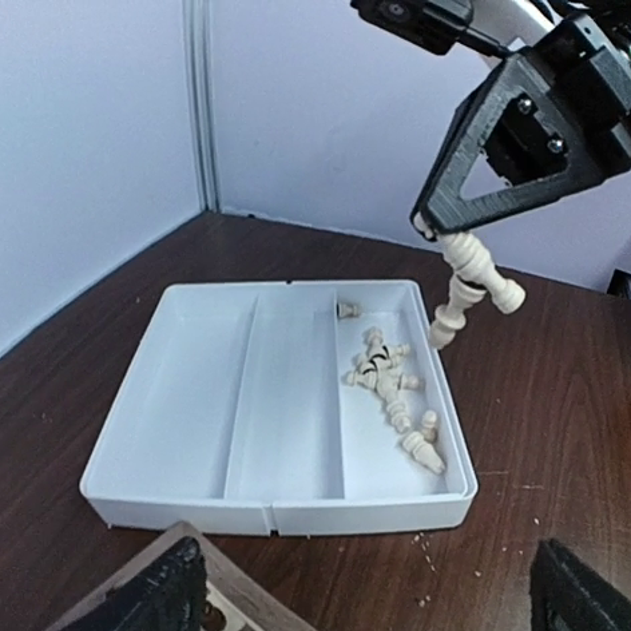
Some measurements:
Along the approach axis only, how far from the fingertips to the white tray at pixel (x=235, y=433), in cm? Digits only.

20.9

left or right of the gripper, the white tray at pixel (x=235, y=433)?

left

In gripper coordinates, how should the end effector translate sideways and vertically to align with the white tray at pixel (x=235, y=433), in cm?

left: 10.3, down: 12.1

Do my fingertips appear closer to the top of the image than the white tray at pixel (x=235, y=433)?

no

